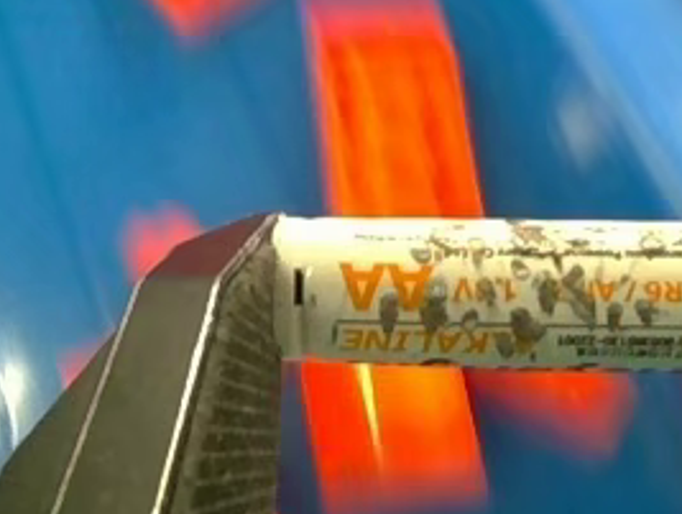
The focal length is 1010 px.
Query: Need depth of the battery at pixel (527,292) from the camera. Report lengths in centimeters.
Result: 9.2 cm.
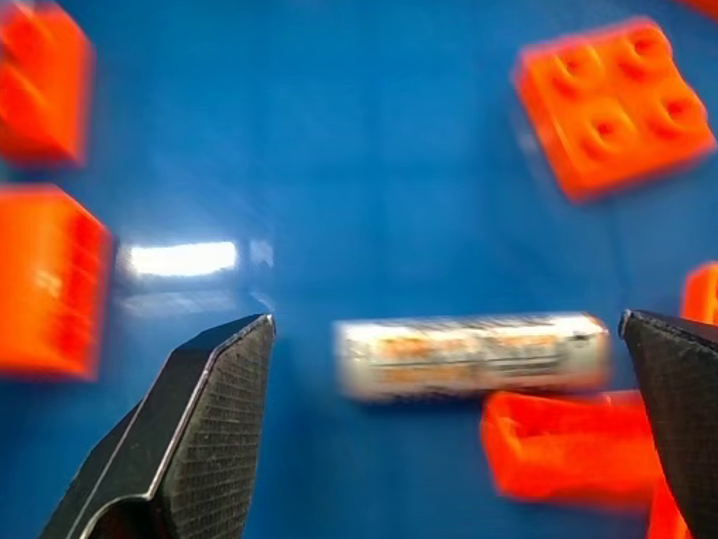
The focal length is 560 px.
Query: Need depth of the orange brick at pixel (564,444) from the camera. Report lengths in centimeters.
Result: 10.1 cm.
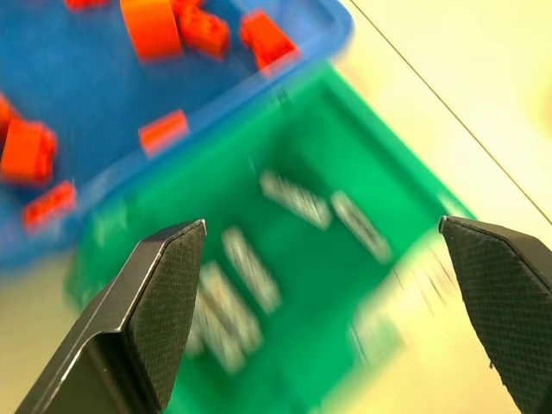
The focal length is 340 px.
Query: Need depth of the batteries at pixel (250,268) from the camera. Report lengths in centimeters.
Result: 20.3 cm.
